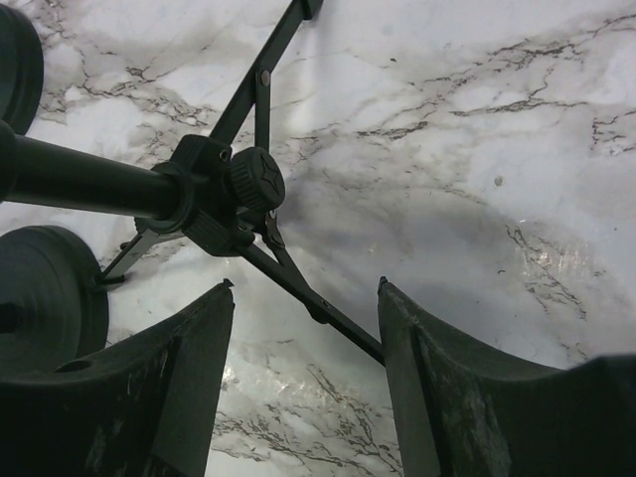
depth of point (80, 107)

24.1 cm

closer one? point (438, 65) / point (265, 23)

Point (438, 65)

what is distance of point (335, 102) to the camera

18.0 cm

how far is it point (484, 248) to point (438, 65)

7.9 cm

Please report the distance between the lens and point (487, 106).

15.6 cm

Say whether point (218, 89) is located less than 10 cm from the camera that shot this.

No

